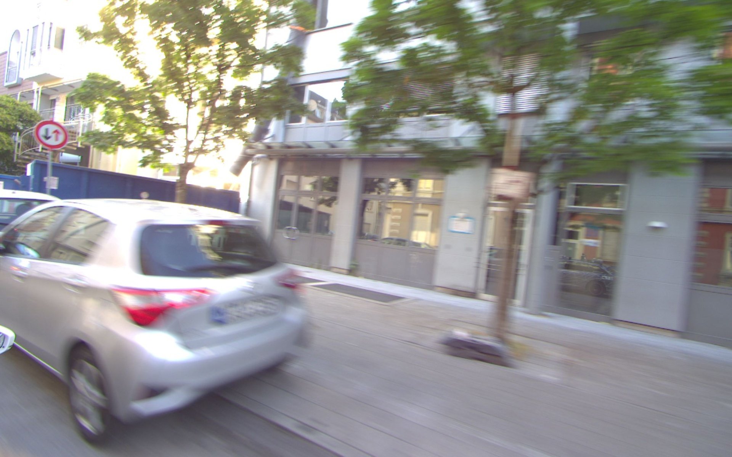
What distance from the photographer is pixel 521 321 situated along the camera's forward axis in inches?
287

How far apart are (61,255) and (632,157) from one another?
532 centimetres

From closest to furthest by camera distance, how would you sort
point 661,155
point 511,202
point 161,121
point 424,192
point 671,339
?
point 661,155
point 511,202
point 671,339
point 161,121
point 424,192

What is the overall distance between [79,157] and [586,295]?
24.8 meters

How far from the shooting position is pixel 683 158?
3.69 m

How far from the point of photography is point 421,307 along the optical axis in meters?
7.71

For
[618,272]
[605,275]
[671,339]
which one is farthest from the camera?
[605,275]

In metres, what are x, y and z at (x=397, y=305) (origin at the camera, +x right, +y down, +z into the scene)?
(0.61, 1.29, 7.56)

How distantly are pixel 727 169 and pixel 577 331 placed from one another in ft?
14.0

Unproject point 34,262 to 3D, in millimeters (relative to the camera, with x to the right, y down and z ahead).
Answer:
(-2629, 178, 2964)

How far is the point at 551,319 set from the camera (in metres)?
7.88

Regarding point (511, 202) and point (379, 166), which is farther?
point (379, 166)

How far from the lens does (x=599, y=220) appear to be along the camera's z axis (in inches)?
391

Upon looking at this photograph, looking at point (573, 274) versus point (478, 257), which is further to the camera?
point (573, 274)

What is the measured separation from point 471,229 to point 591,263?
11.3ft

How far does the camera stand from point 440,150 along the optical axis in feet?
16.8

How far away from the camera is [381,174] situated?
36.5ft

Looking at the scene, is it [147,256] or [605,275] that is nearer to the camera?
[147,256]

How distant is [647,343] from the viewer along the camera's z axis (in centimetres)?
662

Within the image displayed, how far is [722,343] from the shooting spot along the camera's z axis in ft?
23.5

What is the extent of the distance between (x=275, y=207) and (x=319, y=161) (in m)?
2.34

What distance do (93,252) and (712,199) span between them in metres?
13.9

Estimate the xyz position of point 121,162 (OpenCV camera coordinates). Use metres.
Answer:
(-12.12, -3.61, 18.47)
